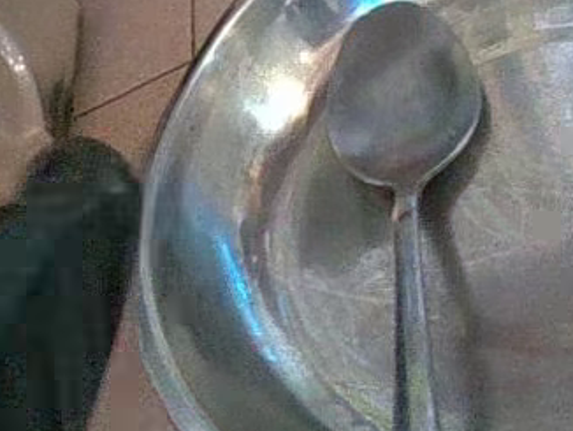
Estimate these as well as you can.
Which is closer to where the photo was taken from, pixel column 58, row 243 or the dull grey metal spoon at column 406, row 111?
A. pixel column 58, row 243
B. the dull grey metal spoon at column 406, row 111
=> A. pixel column 58, row 243
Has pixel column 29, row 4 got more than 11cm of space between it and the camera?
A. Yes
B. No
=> A. Yes
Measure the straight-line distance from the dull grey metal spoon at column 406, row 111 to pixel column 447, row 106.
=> 1.0cm.
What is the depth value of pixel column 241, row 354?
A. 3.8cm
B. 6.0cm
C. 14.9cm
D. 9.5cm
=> C. 14.9cm
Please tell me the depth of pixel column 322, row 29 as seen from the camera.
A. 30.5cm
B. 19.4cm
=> B. 19.4cm
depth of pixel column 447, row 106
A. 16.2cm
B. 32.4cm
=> A. 16.2cm
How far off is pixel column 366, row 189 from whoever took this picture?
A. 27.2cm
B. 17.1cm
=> B. 17.1cm
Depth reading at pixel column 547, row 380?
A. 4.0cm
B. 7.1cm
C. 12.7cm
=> C. 12.7cm
